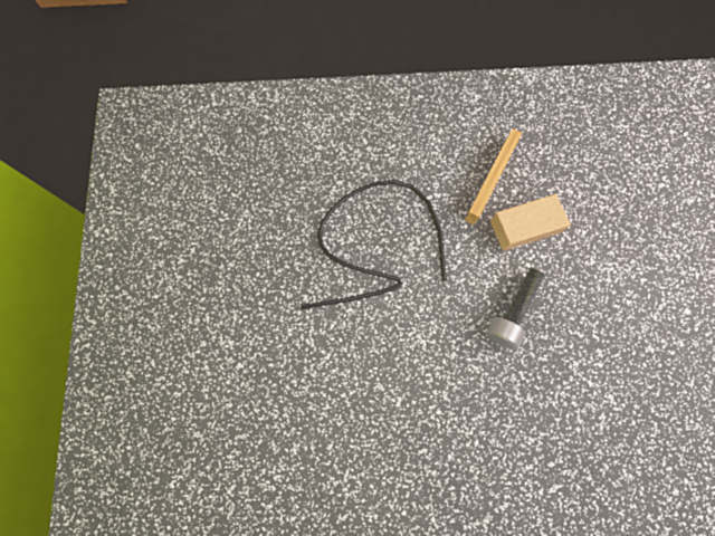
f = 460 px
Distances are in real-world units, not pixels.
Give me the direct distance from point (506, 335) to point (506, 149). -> Approx. 0.182m
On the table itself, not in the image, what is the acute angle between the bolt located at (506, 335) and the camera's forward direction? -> Approx. 33 degrees
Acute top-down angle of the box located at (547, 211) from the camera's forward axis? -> Approx. 74 degrees
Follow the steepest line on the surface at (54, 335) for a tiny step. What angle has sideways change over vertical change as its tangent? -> Approx. 0 degrees
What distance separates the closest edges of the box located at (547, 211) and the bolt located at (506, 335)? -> Approx. 0.025m
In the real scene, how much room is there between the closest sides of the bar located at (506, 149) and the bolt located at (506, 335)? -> Approx. 0.065m
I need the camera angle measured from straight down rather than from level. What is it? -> Approx. 15 degrees
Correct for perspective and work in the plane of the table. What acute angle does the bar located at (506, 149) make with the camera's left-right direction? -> Approx. 61 degrees
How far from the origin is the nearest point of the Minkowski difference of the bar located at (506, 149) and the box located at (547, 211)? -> Approx. 0.012m
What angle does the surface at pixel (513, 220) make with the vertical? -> Approx. 90 degrees
